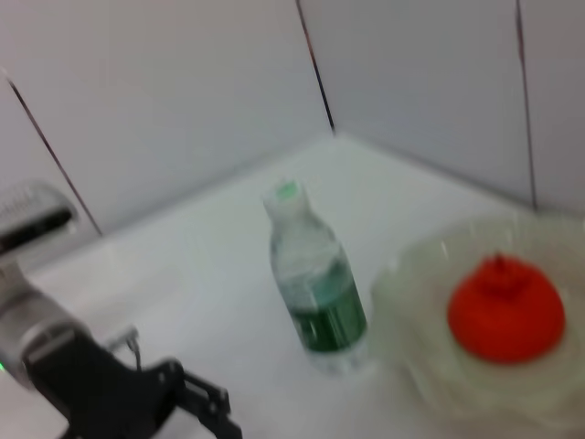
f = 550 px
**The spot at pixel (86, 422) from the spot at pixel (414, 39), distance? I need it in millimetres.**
514 millimetres

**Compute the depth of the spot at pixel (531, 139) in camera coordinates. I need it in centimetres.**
55.4 centimetres

